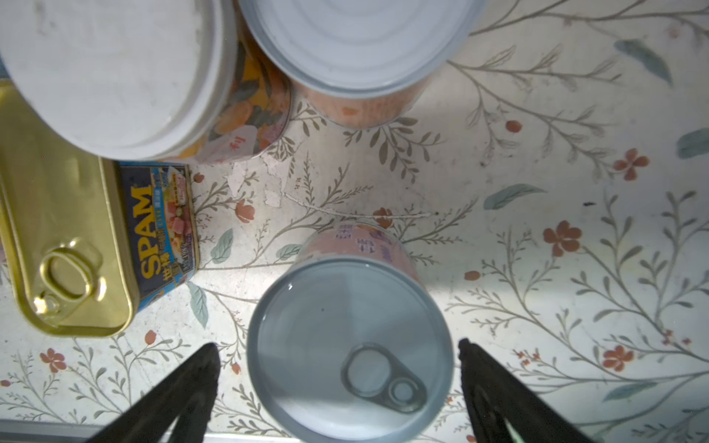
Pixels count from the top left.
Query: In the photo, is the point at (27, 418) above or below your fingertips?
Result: Below
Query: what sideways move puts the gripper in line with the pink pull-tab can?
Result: Right 0.2cm
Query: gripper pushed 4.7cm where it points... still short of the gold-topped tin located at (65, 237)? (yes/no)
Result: No
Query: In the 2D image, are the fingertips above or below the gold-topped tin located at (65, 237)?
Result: Below
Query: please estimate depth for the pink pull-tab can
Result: Around 7.9cm
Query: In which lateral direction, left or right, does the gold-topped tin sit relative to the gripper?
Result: Left
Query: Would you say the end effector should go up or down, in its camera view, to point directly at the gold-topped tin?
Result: Up
